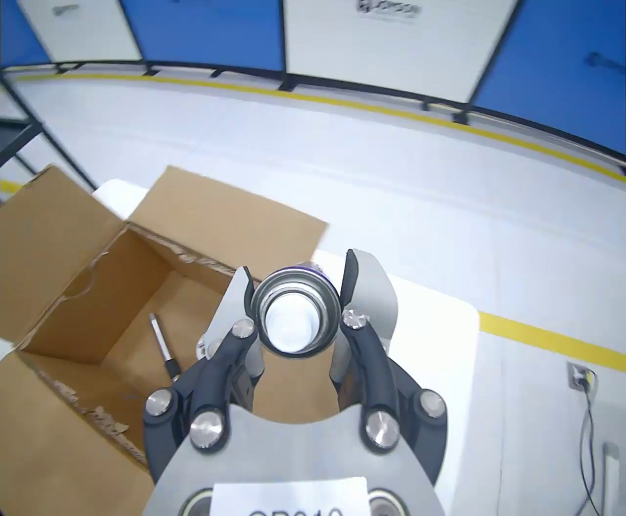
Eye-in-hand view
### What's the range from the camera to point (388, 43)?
Around 1.55 meters.

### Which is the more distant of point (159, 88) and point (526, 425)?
Point (159, 88).

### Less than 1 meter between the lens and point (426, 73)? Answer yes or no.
No.

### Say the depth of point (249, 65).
Around 1.98 meters.

